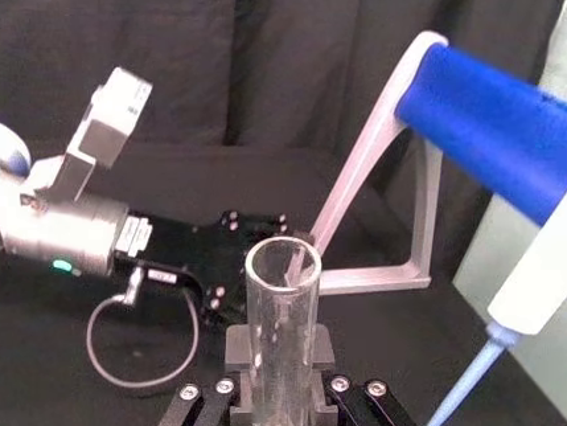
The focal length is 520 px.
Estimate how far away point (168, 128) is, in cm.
83.5
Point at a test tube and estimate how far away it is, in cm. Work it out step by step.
Location: (284, 265)
Edges: (250, 341), (313, 341)
Size in the image = 313 - 250 = 63 px
Real size ≈ 1.6 cm
Distance = focal length * real size / size in the image = 520 * 1.6 / 63 = 13.2 cm
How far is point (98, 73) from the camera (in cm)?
77.7
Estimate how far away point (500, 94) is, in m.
0.360
